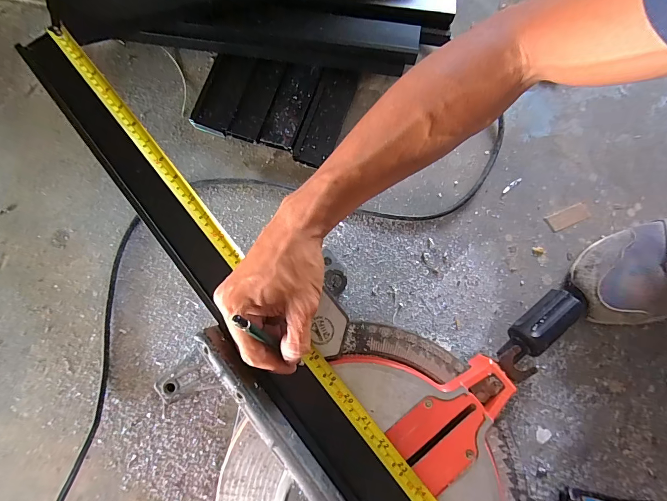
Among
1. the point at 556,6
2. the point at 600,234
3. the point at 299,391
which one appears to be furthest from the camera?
the point at 600,234

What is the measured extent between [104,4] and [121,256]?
302mm

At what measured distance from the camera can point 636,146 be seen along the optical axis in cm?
46.5

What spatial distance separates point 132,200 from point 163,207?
0.032m

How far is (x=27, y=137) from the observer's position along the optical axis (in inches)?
18.11

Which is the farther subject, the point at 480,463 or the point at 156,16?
the point at 156,16

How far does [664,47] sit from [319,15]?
14.31 inches

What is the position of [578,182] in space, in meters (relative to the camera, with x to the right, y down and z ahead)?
(0.322, -0.090, 0.457)

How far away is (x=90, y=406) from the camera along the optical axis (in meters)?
0.405

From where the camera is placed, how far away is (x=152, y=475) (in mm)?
394

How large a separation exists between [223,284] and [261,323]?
4.6 centimetres

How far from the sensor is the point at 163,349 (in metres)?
0.417

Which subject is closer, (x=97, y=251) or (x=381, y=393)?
(x=381, y=393)

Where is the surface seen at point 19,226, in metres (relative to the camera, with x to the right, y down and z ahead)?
(-0.395, -0.030, 0.437)

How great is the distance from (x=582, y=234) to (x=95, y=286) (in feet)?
2.018

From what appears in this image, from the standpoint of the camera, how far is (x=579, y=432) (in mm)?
407

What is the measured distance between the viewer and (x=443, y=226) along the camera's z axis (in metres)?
0.447

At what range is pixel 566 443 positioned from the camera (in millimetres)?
406

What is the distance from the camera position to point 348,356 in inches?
14.26

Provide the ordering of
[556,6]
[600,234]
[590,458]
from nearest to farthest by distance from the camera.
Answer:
[556,6], [590,458], [600,234]

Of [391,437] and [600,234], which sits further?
[600,234]

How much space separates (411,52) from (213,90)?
0.847 feet

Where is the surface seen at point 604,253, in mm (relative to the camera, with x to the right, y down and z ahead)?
(316, 4, 405)
